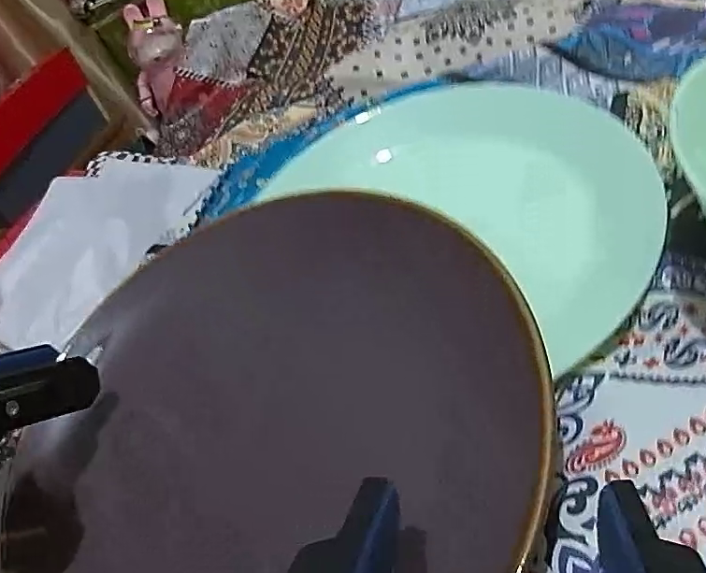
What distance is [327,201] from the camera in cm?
20.3

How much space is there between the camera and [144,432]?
0.19 metres

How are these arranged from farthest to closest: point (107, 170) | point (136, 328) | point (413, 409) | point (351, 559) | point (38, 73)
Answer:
point (38, 73), point (107, 170), point (136, 328), point (413, 409), point (351, 559)

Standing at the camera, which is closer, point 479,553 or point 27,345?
point 479,553

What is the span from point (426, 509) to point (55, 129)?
100.3 cm

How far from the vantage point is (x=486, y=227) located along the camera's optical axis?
0.754ft

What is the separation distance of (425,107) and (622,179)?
11.4 cm

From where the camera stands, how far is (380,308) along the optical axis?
17.1 cm

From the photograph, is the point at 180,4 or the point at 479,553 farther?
the point at 180,4

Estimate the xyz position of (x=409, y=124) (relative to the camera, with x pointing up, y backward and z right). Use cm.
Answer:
(8.1, -28.2, 2.5)

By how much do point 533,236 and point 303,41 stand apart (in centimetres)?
78.4

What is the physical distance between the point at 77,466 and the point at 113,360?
0.141ft

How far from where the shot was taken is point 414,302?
0.17m

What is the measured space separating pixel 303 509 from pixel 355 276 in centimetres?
7.3

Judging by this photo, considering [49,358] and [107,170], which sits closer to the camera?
[49,358]

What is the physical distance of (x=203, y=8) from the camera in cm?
133.5

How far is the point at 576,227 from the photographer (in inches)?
8.17

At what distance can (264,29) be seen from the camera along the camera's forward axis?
877mm

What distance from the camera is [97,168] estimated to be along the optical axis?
2.494 feet

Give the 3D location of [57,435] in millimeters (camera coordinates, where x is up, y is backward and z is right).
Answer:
(-52, -200, -118)

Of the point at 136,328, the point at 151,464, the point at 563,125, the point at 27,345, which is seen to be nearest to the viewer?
the point at 151,464

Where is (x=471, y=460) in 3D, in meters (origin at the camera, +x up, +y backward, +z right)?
(-0.041, -0.129, 0.027)

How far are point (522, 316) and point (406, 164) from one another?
14.7cm
